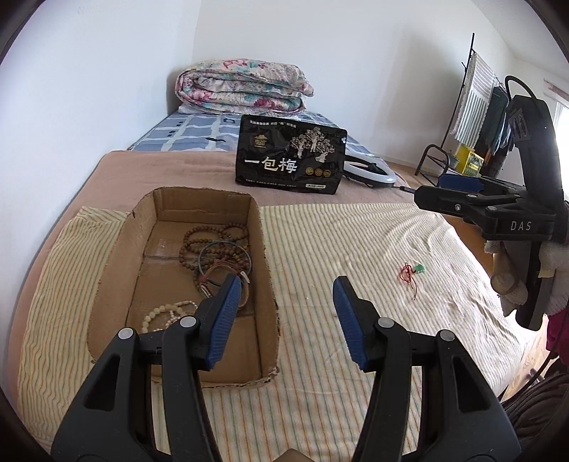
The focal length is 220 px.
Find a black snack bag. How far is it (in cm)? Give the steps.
Position in the image: (291, 159)
Edge pixels: (287, 189), (295, 120)
Apparent span = √((295 − 287)² + (189 − 120)²) = 69 px
Physical span ≈ 14.9 cm
Depth = focal length × physical span / apparent span = 220 × 14.9 / 69 = 47.5 cm
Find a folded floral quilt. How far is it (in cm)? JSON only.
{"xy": [242, 85], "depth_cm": 96.7}
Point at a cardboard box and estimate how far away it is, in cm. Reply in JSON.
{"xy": [258, 256], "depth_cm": 26.0}
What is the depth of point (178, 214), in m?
0.319
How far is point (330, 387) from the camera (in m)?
0.182
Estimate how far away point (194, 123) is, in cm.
83.9
